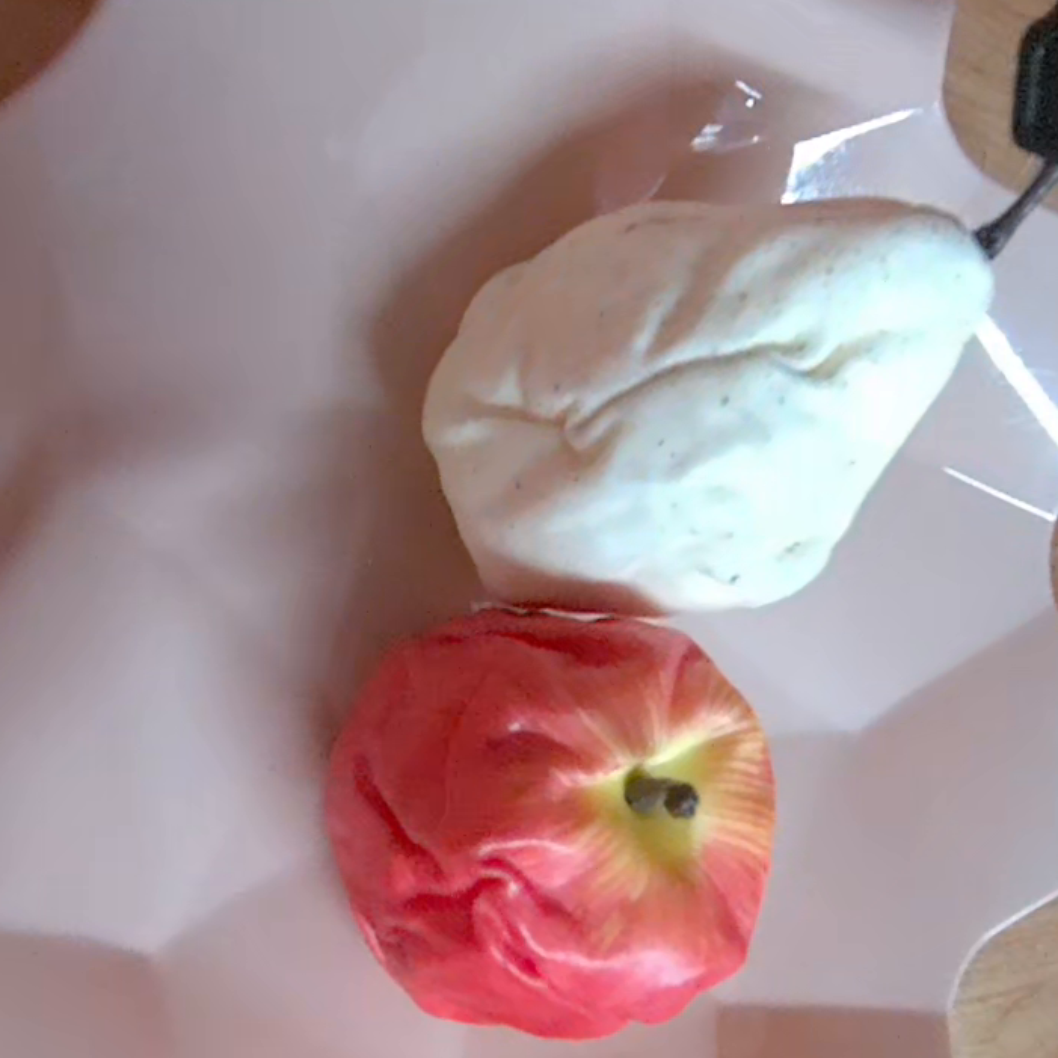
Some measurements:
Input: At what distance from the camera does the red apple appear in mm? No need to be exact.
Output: ~143 mm.
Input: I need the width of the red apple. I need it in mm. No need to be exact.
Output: ~70 mm.
